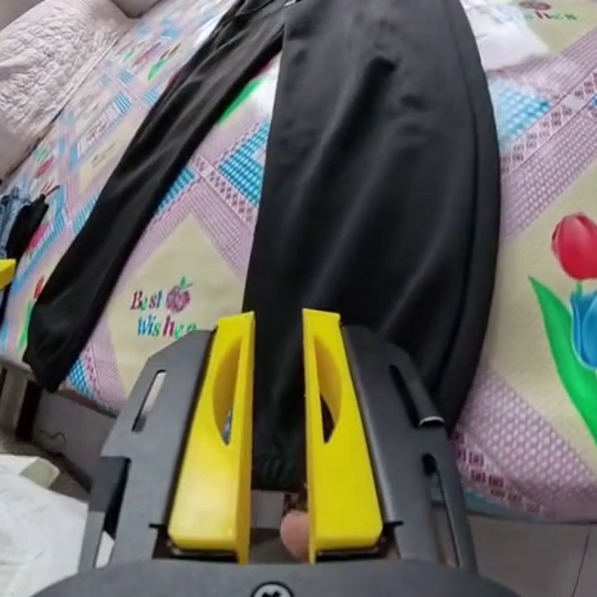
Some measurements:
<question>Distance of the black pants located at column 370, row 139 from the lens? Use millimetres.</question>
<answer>315 mm.</answer>
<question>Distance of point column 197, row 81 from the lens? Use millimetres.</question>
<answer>570 mm.</answer>
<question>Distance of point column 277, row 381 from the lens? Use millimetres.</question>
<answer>266 mm.</answer>
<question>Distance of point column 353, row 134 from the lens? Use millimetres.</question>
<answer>323 mm.</answer>
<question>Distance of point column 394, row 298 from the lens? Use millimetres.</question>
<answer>250 mm.</answer>
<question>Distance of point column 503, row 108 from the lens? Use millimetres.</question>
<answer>265 mm.</answer>
